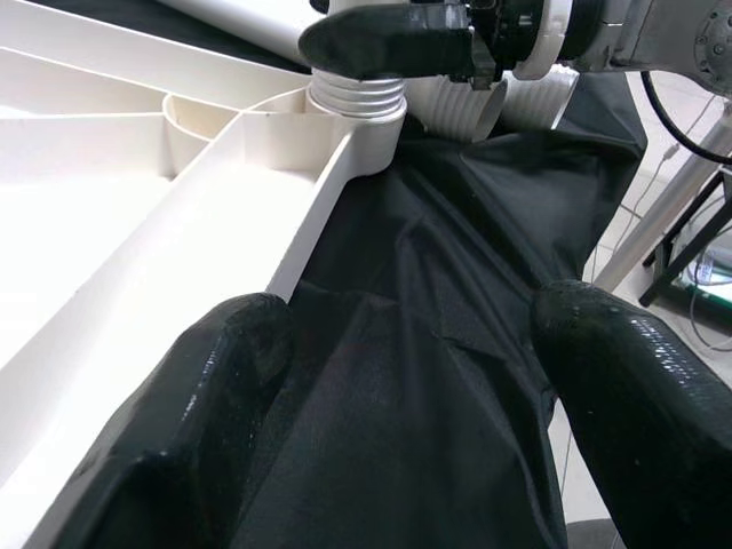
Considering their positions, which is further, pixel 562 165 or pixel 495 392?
pixel 562 165

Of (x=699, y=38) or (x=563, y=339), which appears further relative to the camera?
(x=699, y=38)

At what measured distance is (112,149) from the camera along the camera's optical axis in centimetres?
20.0

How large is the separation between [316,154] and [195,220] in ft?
0.224

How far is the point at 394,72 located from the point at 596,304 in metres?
0.151

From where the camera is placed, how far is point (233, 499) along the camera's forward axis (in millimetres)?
69

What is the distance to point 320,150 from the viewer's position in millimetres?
227

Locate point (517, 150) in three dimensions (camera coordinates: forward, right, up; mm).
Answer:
(288, 91, 78)

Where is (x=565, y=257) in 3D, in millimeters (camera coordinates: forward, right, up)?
(237, 100, 9)

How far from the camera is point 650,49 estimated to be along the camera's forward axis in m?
0.205

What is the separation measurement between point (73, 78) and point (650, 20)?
0.262 m

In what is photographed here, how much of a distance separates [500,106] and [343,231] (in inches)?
4.77

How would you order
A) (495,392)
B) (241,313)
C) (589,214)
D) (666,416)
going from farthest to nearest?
(589,214)
(495,392)
(241,313)
(666,416)

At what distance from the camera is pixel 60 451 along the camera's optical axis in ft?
0.418

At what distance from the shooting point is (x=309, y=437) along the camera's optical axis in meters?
0.155

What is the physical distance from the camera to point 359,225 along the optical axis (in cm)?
23.5

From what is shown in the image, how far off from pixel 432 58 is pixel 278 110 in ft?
0.258

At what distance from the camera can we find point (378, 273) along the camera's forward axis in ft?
0.704

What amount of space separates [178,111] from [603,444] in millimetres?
218

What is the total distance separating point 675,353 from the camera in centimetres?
6.7

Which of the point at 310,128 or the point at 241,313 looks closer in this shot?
the point at 241,313

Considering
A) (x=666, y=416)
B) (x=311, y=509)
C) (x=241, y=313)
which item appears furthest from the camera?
(x=311, y=509)

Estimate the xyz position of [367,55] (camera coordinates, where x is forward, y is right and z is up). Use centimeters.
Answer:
(19.0, -0.1, 9.1)
